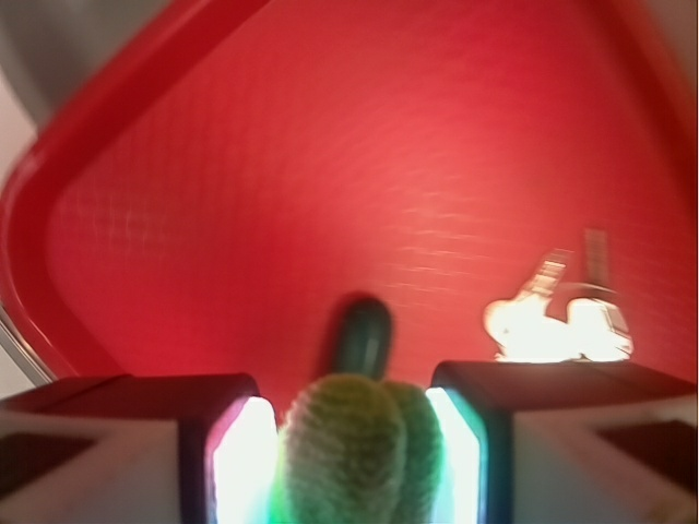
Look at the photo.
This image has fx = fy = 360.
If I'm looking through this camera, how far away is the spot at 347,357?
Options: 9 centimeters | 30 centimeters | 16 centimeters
16 centimeters

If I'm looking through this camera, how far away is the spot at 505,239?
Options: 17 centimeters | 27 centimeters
17 centimeters

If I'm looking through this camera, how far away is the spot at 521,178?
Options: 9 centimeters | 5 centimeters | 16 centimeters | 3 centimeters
16 centimeters

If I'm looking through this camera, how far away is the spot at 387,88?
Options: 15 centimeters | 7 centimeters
15 centimeters

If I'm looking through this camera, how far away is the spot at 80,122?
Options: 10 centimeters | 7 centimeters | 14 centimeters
14 centimeters

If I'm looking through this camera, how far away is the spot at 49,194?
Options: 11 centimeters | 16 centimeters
16 centimeters

